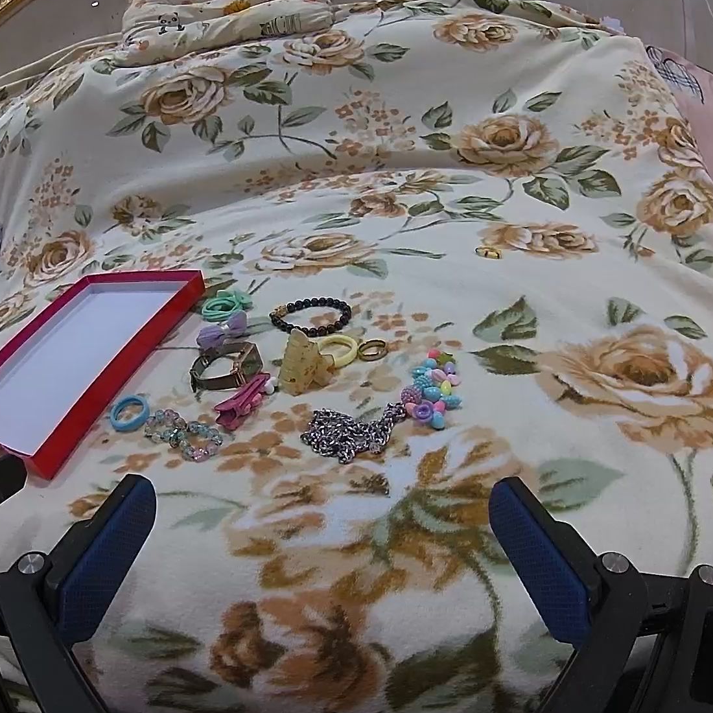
Estimate the yellow clip at pixel (306, 366)'s real width, not how big it looks in the image. In cm, please.
Answer: About 3.6 cm.
need distance the yellow clip at pixel (306, 366) to the pink clip at pixel (245, 398)
In cm, please.
Answer: 4.9 cm
